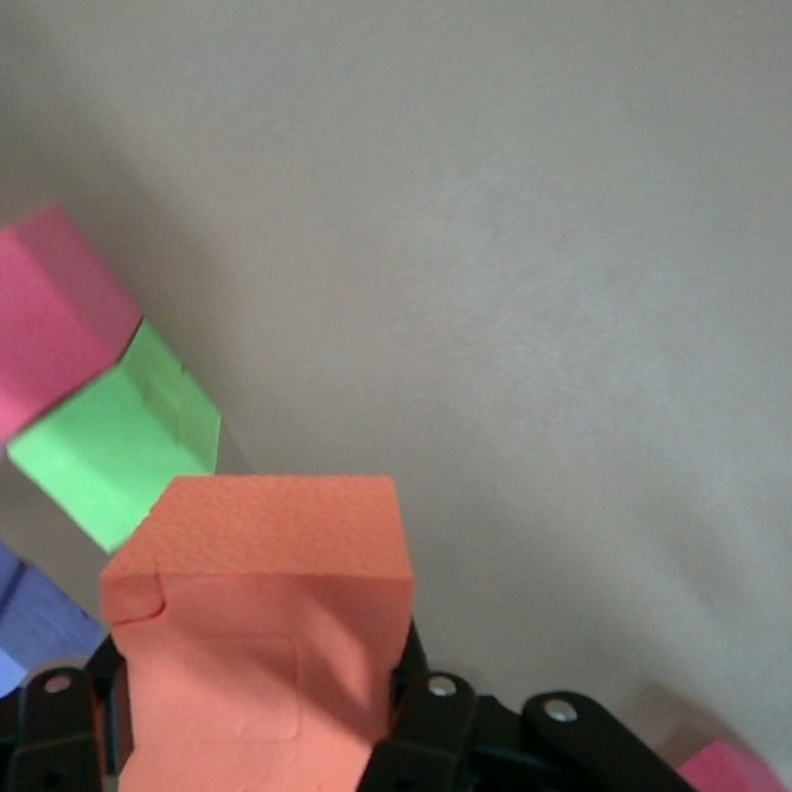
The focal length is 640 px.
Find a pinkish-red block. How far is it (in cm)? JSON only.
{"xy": [721, 769], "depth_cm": 41.0}
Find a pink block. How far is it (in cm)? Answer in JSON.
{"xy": [28, 318], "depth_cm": 22.9}
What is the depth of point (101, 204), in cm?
26.9
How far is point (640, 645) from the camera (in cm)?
38.9
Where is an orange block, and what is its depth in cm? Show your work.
Location: (257, 600)
Edges: (113, 635), (406, 635)
Span in pixels = 406 - 113 = 293 px
Actual span ≈ 5.6 cm
Depth = focal length · actual span / span in pixels = 640 · 5.6 / 293 = 12.2 cm
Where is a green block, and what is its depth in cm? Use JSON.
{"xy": [138, 429], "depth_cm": 24.9}
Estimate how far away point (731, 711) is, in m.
0.42
